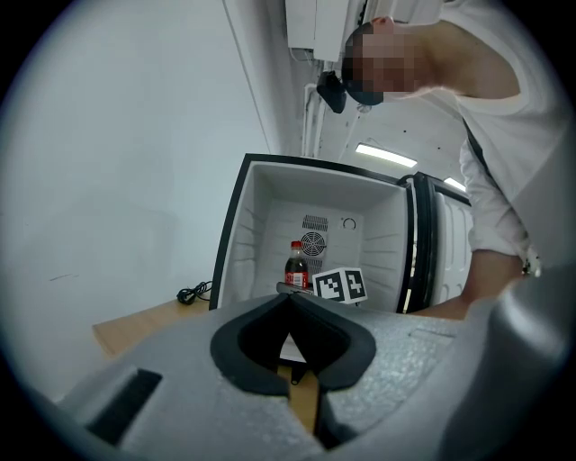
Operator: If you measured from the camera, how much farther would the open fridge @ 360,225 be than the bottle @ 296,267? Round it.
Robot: About 12 centimeters
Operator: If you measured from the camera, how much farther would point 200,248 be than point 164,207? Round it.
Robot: About 27 centimeters
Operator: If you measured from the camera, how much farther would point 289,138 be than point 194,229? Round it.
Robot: About 174 centimeters
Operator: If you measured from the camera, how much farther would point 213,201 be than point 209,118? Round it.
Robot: About 24 centimeters
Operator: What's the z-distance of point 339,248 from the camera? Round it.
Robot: About 45 centimeters
